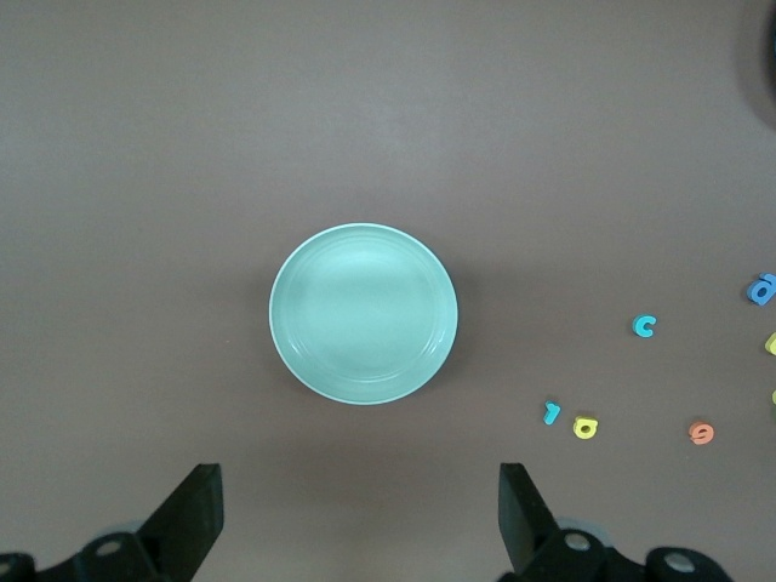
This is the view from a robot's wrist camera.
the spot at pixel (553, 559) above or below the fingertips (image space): Below.
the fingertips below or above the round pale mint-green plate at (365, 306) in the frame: Below.
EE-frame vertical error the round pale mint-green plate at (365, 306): Up by 21mm.
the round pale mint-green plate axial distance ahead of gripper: 352mm.
